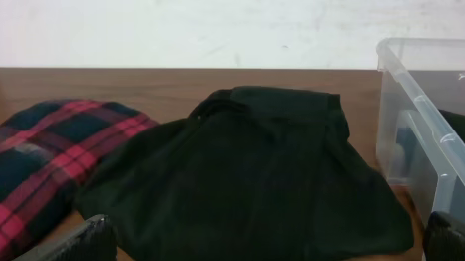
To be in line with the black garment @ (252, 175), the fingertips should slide one centimetre left.
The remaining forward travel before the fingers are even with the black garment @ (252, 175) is seventeen centimetres.
